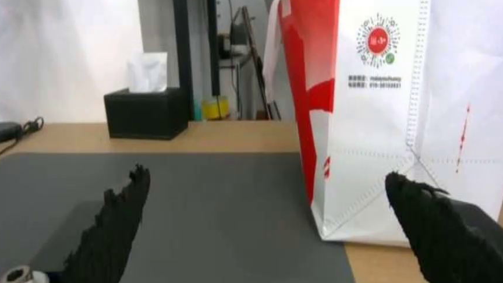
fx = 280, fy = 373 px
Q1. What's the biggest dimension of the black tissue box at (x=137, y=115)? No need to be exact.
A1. 23 cm

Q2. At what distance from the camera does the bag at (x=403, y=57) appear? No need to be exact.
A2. 32 cm

